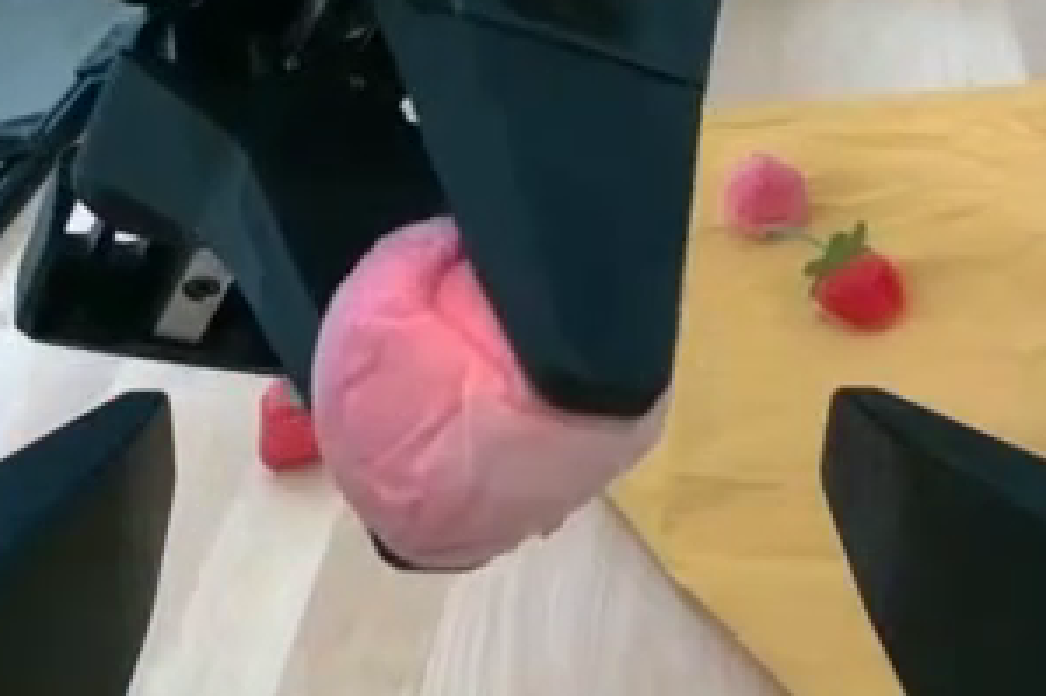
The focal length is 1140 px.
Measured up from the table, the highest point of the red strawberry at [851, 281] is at 21 mm.
